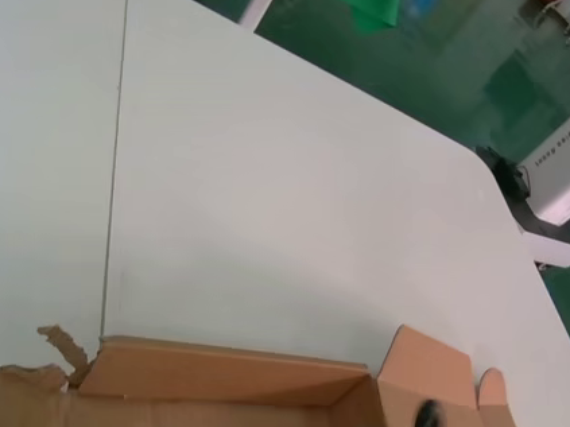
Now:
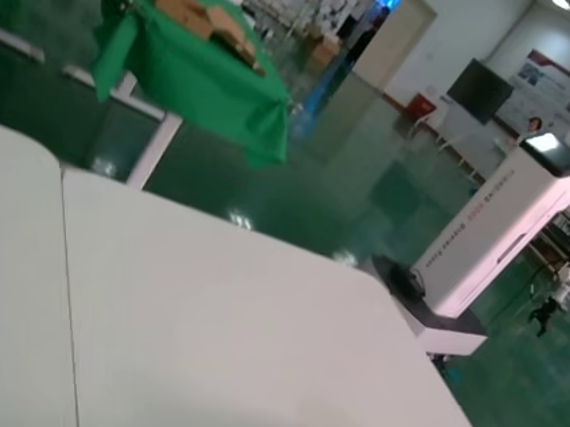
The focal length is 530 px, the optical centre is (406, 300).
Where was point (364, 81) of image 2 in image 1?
out of view
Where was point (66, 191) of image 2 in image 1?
[131, 0]
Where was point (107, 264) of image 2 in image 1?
[174, 88]
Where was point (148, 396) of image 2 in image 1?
[203, 243]
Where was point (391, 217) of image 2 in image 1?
[502, 111]
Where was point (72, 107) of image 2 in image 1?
out of view
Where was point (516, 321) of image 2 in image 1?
out of view
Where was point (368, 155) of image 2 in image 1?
[486, 39]
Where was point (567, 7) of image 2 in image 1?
out of view
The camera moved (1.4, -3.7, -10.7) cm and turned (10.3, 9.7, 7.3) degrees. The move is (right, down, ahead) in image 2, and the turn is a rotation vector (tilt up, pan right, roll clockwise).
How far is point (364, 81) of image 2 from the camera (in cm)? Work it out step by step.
In image 1: out of view, so can't triangulate
Depth ≈ 581.0 cm
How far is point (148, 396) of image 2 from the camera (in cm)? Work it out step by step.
In image 1: (203, 243)
Lens distortion: small
Without the rotation = (203, 243) rotated by (-10.3, -9.7, -7.3) degrees = (92, 372)
Parallax in x = 92 − 148 = -56 px
Pixels from centre = 92 − 406 = -314 px
Depth = (focal length × move right − pixels from centre × move ahead) ÷ parallax = (530 × 1.4 − (-314) × (-10.7)) ÷ (-56) = (742 − 3359.8) ÷ (-56) = -2617.8 ÷ (-56) = 46.7 cm
